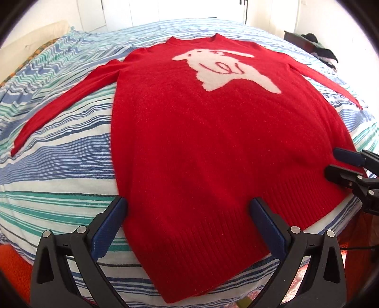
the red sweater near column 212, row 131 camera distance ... 12.0 cm
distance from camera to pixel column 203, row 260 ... 7.4 cm
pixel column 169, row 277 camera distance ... 6.9 cm
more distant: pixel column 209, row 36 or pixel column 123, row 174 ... pixel column 209, row 36
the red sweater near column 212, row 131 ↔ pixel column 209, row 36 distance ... 46.5 cm
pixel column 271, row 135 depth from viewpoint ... 11.4 cm
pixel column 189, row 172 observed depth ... 10.2 cm
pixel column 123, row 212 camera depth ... 8.9 cm
